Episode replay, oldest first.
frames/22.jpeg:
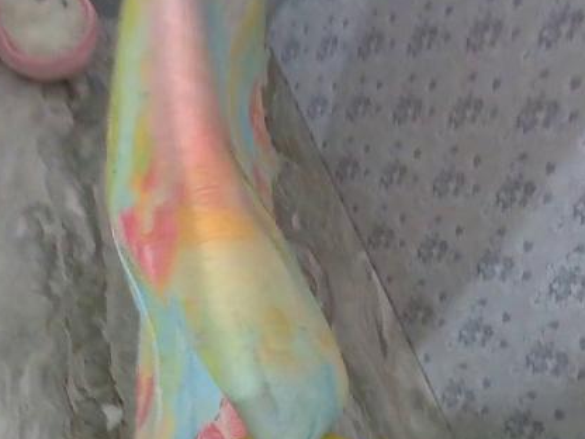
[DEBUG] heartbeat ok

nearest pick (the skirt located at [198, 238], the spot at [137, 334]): the skirt located at [198, 238]
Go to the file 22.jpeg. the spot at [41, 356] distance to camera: 46.8 centimetres
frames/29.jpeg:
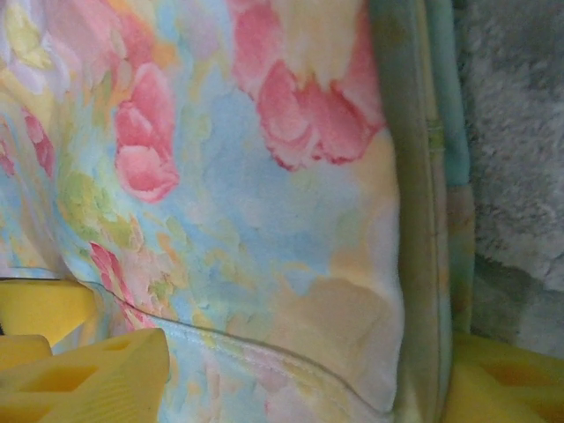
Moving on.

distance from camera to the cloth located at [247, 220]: 9.1 centimetres
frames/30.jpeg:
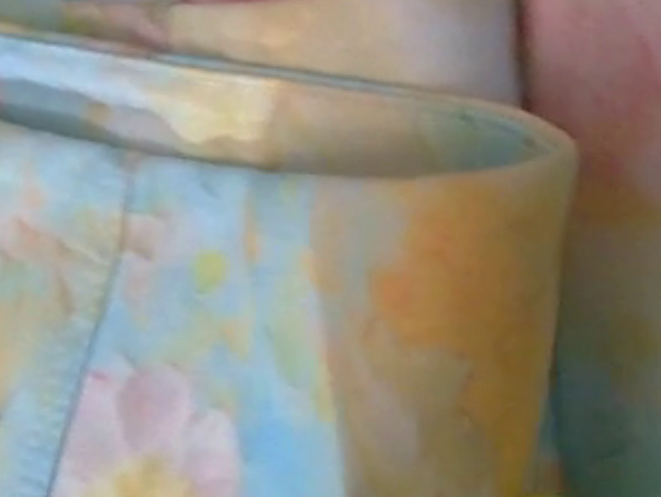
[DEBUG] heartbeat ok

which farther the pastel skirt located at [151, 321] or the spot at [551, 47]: the pastel skirt located at [151, 321]
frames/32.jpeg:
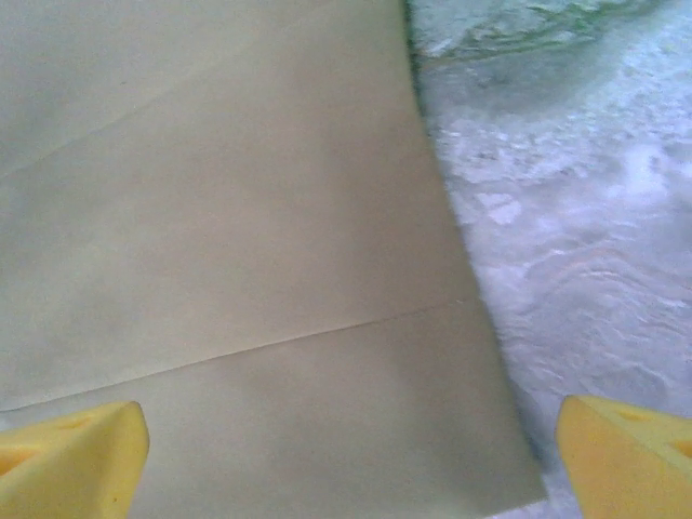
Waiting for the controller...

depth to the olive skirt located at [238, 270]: 20.7 centimetres
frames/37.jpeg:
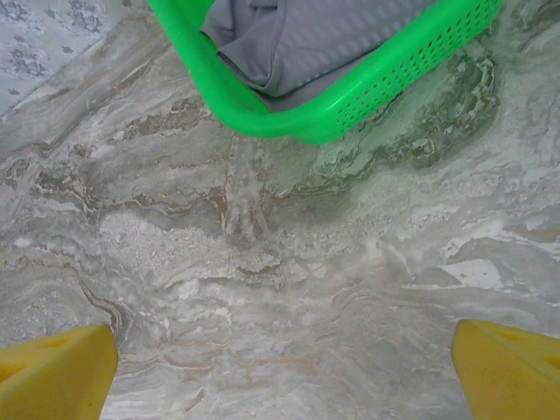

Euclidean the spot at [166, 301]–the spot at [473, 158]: 28.6 centimetres
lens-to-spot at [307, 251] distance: 27.9 centimetres
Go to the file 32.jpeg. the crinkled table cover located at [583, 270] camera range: 14.4 centimetres
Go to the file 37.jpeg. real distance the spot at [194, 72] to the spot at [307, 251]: 16.2 centimetres
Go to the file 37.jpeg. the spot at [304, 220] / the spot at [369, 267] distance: 6.6 centimetres
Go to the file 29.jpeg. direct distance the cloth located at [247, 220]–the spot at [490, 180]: 5.7 centimetres
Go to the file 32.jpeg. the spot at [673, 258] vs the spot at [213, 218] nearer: the spot at [673, 258]
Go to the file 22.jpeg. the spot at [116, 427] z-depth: 46.9 centimetres
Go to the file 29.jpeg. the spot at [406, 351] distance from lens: 7.3 centimetres
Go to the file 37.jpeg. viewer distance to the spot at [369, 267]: 25.6 centimetres
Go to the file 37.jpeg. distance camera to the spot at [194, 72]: 24.8 centimetres
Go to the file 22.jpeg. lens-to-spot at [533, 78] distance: 60.1 centimetres
